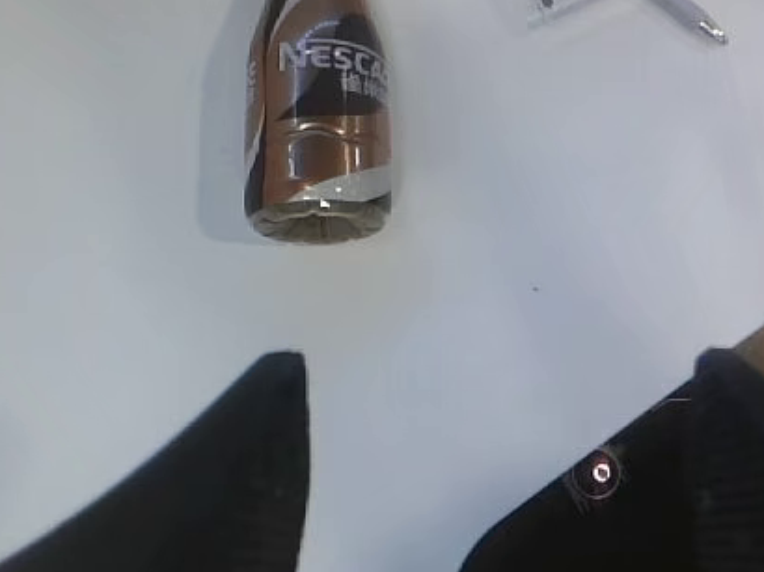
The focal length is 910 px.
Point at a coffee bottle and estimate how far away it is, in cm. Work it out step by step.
Position in the image: (319, 122)
Opposite edges: (250, 51), (381, 51)
Size in the image = 381 - 250 = 131 px
Actual size ≈ 5.2 cm
Distance = focal length × actual size / size in the image = 910 × 5.2 / 131 = 36.1 cm
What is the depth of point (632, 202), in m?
0.424
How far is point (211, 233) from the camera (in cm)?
38.7
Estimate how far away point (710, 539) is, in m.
0.110
